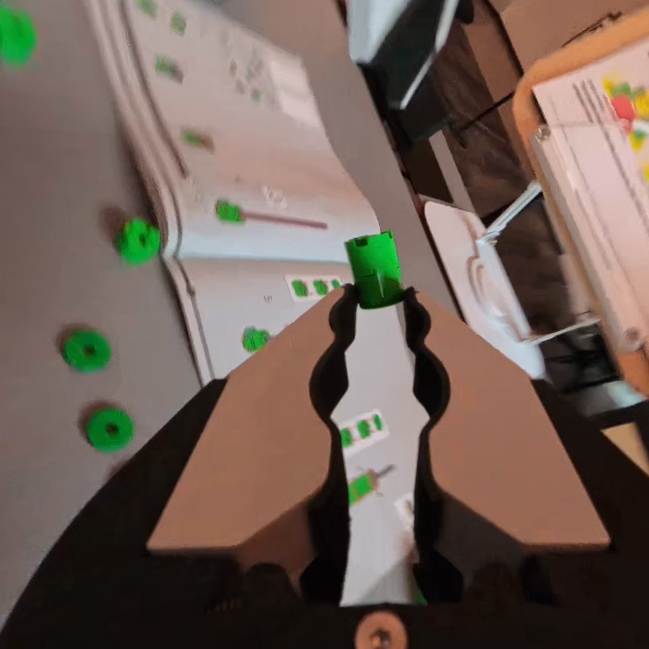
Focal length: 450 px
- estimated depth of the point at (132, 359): 20.6cm
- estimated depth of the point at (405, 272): 40.1cm
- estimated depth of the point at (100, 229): 21.9cm
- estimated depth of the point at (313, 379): 9.6cm
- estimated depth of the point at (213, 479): 7.7cm
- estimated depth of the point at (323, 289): 30.2cm
